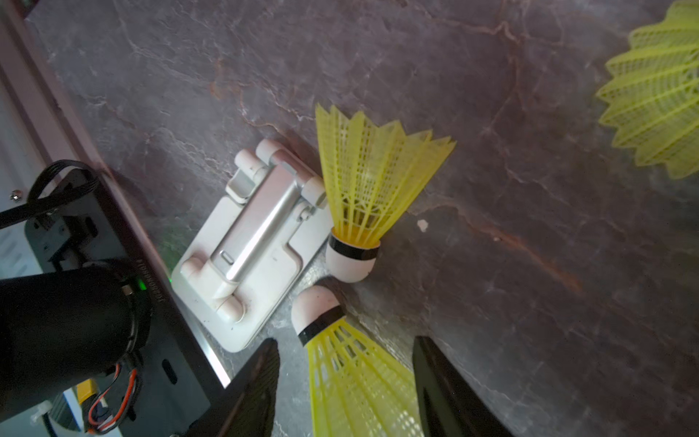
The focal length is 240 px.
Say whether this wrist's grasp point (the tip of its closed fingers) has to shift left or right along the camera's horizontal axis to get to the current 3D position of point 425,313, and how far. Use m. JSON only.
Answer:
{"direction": "right", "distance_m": 0.044}

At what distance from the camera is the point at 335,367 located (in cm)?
10.9

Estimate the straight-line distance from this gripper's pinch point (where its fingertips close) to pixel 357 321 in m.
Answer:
0.05

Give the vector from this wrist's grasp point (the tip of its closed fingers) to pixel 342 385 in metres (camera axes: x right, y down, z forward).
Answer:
(-0.002, 0.017, 0.008)

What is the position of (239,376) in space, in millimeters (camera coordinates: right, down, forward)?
(-32, 46, 75)

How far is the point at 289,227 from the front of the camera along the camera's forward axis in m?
0.14

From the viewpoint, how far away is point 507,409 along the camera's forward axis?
125 millimetres

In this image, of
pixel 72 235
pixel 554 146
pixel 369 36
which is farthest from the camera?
pixel 72 235

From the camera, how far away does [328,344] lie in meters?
0.12

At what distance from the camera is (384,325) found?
0.14 metres

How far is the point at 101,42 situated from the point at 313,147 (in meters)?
0.20

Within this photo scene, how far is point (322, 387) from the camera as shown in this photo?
107 mm

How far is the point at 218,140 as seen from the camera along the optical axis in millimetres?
166

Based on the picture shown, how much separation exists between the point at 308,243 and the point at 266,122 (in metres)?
0.08

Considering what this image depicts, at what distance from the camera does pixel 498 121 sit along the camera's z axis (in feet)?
0.43

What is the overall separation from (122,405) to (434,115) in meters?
0.25

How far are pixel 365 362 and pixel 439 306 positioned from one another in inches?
2.02

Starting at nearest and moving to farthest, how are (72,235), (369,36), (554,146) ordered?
(554,146) → (369,36) → (72,235)

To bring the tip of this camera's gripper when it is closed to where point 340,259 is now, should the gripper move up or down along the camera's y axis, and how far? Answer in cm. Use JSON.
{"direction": "up", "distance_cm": 3.0}

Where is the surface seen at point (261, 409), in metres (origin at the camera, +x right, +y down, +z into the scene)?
(-0.025, 0.055, 0.074)

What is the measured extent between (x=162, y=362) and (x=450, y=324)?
178mm

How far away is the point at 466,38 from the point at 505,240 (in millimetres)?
106

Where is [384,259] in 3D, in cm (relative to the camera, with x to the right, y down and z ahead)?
(2.3, 2.4, 14.1)

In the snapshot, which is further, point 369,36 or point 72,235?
point 72,235

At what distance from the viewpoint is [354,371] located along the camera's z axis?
105 mm

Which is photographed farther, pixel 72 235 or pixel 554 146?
pixel 72 235

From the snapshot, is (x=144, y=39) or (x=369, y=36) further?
(x=144, y=39)
